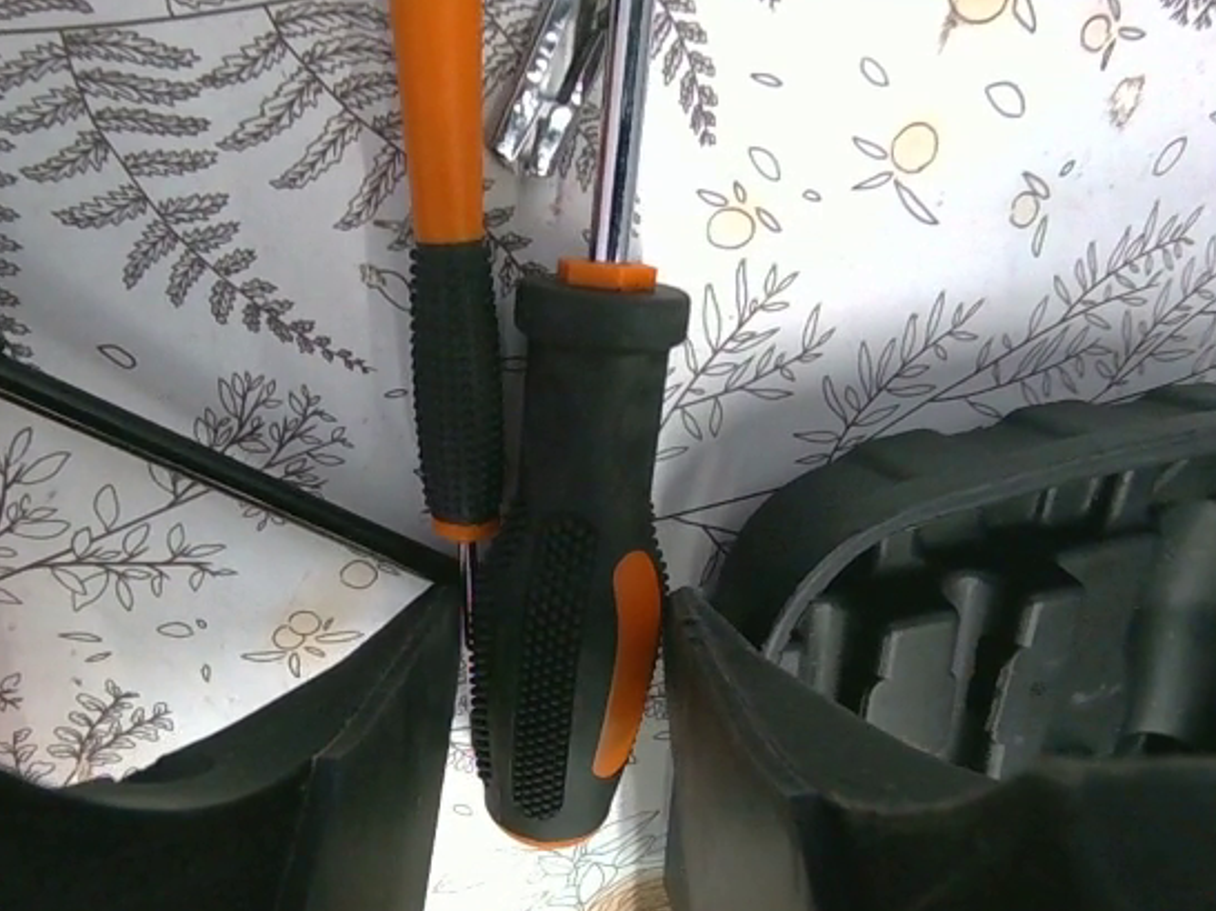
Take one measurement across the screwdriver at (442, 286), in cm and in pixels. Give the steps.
Physical size ≈ 1.1 cm
Edges: (411, 288), (491, 284)
Size in the image = sqrt((491 - 411)^2 + (288 - 284)^2) = 80 px
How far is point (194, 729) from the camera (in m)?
0.149
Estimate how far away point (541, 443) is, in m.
0.124
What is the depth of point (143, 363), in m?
0.122
